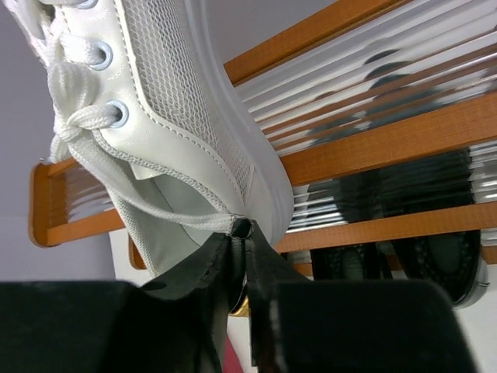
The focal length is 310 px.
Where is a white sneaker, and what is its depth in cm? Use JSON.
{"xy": [152, 116], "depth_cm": 12.1}
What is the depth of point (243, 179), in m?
0.143
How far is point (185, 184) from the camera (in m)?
0.145
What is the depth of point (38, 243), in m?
0.353
